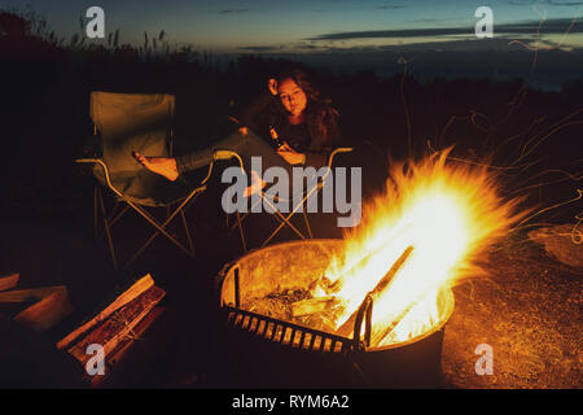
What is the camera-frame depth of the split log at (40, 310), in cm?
218.5
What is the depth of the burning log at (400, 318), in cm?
179.7
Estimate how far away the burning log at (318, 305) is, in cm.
199.4
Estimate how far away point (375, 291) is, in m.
1.716
